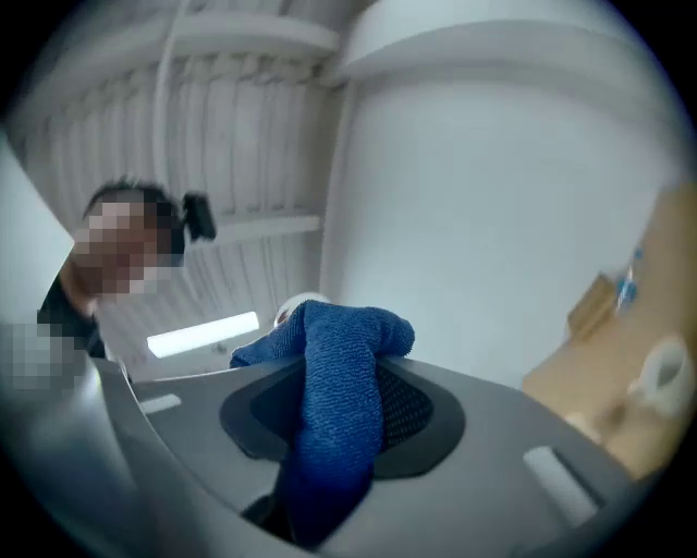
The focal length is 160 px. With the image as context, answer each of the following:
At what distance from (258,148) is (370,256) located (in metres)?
1.338

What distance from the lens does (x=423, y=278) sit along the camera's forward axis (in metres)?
0.898

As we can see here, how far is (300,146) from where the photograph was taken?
4.133ft

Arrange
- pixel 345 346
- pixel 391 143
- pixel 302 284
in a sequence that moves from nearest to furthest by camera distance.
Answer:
pixel 345 346
pixel 391 143
pixel 302 284

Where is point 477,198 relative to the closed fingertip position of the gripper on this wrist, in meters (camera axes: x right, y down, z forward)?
(0.557, -0.373, 0.446)

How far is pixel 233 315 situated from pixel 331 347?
7.640 ft

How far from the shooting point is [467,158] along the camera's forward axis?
0.526 m

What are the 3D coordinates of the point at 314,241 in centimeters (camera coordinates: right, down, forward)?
(-34.9, -35.7, 171.8)

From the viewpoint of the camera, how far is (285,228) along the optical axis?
140.0 cm

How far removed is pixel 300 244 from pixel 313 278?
1.442 ft

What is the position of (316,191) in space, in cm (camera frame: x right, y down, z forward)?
(-29.1, -79.6, 145.9)

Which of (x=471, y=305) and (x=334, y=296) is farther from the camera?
(x=334, y=296)

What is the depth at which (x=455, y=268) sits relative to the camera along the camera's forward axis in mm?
721

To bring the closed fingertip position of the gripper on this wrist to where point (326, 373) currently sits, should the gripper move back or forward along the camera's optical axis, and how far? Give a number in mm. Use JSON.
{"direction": "back", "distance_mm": 29}

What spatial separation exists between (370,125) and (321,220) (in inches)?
35.10

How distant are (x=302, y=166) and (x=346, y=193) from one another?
1.832 ft

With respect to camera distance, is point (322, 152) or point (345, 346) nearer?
point (345, 346)

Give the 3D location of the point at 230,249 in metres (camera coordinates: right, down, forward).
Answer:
(-1.179, -0.261, 1.458)

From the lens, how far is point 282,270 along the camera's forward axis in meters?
1.902

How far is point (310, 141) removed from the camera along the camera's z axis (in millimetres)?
1274

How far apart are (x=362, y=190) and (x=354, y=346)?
49.43 inches

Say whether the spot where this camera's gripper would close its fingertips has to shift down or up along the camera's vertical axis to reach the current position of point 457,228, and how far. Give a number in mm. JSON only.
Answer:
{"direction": "up", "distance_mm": 268}

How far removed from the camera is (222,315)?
176.0cm

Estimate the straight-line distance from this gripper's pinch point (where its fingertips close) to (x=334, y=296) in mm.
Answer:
1842

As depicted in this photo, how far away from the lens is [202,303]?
1539mm

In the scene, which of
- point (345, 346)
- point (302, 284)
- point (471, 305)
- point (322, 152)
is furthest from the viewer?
point (302, 284)

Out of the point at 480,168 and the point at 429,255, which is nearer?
the point at 480,168
